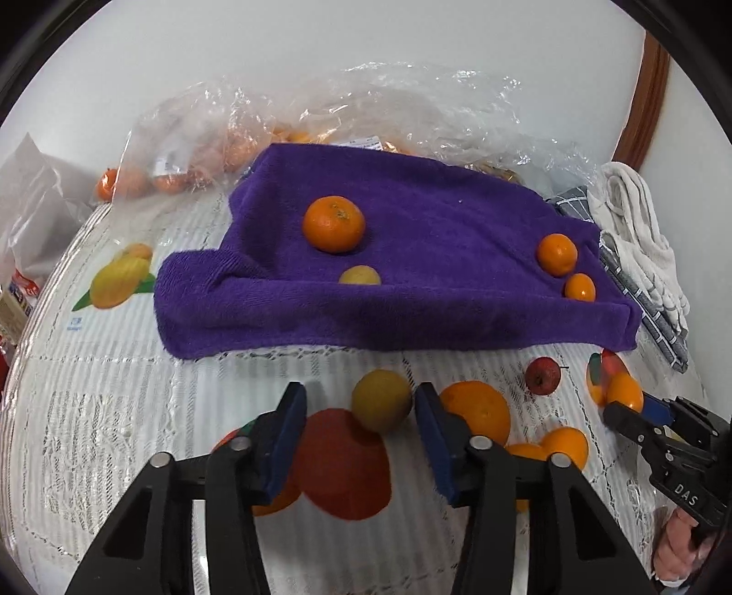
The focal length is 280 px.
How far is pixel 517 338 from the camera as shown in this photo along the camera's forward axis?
16.1 cm

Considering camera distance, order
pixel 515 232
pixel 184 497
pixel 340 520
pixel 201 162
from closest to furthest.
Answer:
pixel 184 497
pixel 340 520
pixel 201 162
pixel 515 232

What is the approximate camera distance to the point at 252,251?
0.471ft

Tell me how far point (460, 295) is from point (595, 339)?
167 mm

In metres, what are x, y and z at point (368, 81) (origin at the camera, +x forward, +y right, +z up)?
(0.260, 0.009, 0.295)

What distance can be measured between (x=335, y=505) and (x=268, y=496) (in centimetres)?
4.9

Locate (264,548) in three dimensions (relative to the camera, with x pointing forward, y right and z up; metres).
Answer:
(0.080, -0.039, -0.093)

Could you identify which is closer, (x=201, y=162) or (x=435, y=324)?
(x=435, y=324)

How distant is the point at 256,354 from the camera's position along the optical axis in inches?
5.37

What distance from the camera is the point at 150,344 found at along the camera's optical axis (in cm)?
12.6

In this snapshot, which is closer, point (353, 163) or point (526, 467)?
point (526, 467)

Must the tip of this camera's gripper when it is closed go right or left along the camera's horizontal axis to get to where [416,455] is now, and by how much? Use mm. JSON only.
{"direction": "right", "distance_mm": 26}

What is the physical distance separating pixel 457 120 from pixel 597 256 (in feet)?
0.795

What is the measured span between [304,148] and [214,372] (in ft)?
0.746

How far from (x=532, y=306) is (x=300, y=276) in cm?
14.2

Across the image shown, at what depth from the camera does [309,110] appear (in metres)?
0.252

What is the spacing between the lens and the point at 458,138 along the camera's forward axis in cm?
28.2

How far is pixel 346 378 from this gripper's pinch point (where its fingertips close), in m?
0.011

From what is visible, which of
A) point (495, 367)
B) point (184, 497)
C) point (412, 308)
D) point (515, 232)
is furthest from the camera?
point (515, 232)

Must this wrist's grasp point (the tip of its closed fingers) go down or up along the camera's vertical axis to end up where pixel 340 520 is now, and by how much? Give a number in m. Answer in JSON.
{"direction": "down", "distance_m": 0.049}

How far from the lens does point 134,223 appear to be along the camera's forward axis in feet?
0.609

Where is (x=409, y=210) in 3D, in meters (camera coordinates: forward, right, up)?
(0.246, 0.045, 0.100)

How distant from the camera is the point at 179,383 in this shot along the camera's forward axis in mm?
117

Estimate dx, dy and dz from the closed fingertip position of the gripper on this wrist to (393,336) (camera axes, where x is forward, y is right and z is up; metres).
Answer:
(0.013, 0.017, 0.025)

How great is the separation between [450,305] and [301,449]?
0.097 metres

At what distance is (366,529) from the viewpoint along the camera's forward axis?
9.3cm
